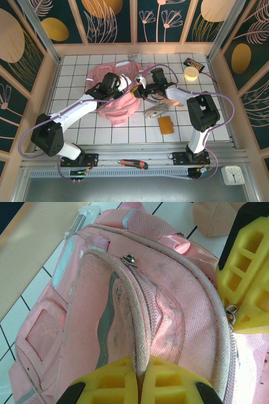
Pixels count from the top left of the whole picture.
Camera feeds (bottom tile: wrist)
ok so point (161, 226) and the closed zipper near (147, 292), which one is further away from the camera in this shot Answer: Point (161, 226)
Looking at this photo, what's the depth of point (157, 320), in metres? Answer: Around 0.091 metres
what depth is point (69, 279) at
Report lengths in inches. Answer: Around 11.2 inches
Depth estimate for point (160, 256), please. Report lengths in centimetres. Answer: Around 11.8 centimetres
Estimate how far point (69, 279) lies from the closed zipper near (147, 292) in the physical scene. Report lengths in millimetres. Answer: Around 230 millimetres
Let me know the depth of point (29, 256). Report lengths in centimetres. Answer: Around 41.7 centimetres
